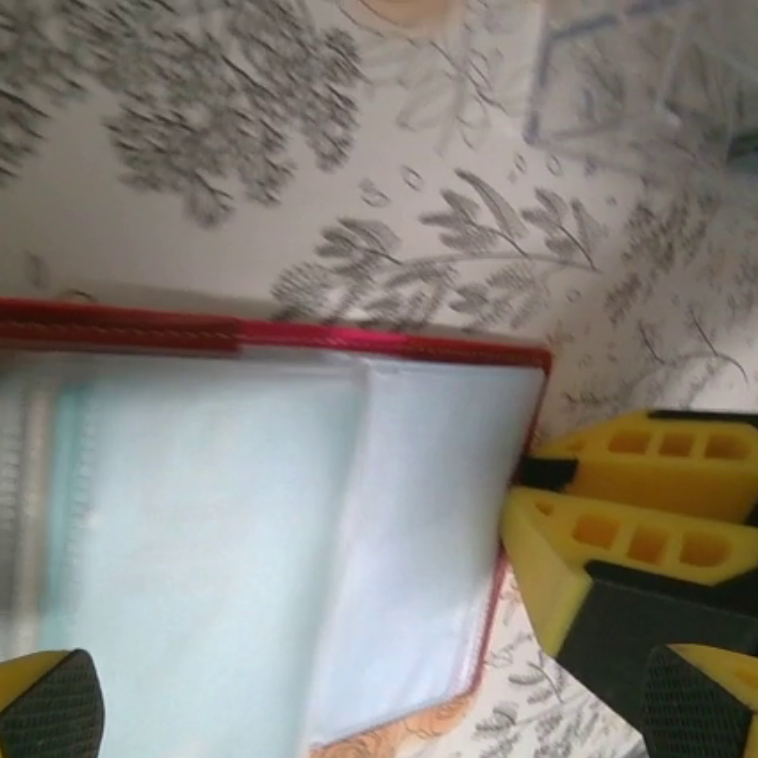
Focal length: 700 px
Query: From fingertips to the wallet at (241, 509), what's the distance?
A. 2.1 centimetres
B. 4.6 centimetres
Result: B
